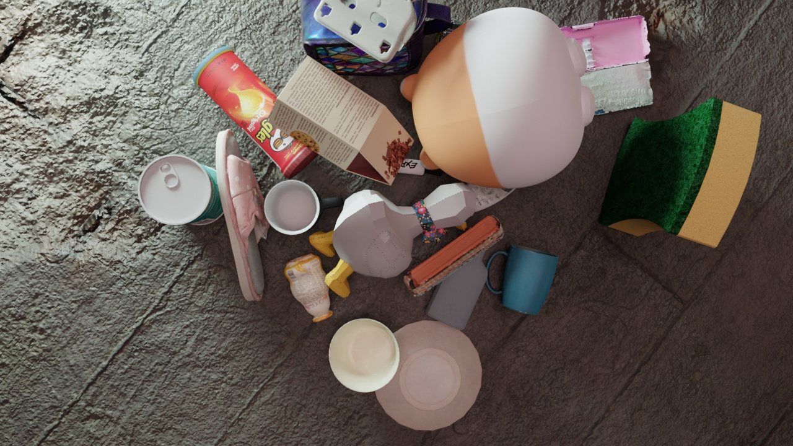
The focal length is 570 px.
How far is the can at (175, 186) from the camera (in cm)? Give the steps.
Edge pixels: (137, 190), (219, 191)
Real size across the line of sight ≈ 12.4 cm
Apparent size = √((219 − 137)² + (191 − 190)²) = 82 px
Distance = focal length × real size / apparent size = 570 × 12.4 / 82 = 86.2 cm
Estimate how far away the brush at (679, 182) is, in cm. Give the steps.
Edge pixels: (716, 98), (675, 235)
Real size across the line of sight ≈ 22.4 cm
Apparent size = √((716 − 675)² + (235 − 98)²) = 143 px
Distance = focal length × real size / apparent size = 570 × 22.4 / 143 = 89.3 cm
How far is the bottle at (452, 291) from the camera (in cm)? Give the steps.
Edge pixels: (482, 251), (447, 324)
Real size across the line of sight ≈ 13.7 cm
Apparent size = √((482 − 447)² + (324 − 251)²) = 81 px
Distance = focal length × real size / apparent size = 570 × 13.7 / 81 = 96.4 cm
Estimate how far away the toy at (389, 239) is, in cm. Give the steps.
Edge pixels: (331, 291), (465, 185)
Real size across the line of sight ≈ 26.5 cm
Apparent size = √((465 − 331)² + (291 − 185)²) = 171 px
Distance = focal length × real size / apparent size = 570 × 26.5 / 171 = 88.3 cm
